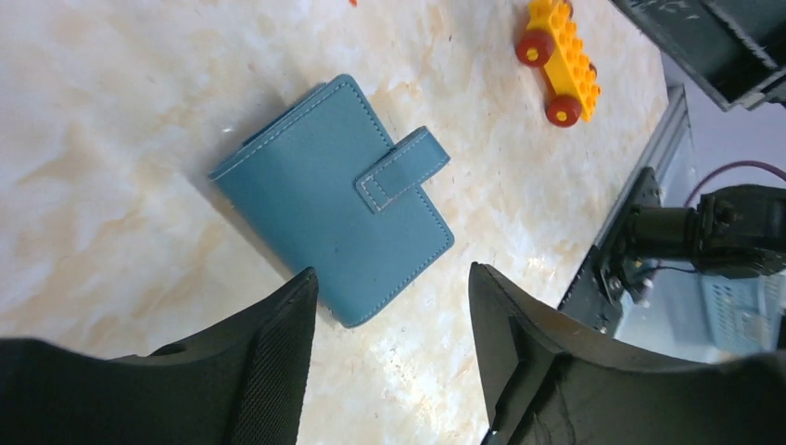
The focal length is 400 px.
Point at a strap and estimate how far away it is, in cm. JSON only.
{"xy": [403, 167], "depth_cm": 19.2}
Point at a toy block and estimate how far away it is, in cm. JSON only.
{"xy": [559, 60], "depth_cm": 32.2}
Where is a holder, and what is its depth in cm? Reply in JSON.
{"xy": [334, 199], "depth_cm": 18.1}
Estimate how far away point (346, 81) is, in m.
0.17
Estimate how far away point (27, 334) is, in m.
0.13
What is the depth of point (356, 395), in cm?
22.8
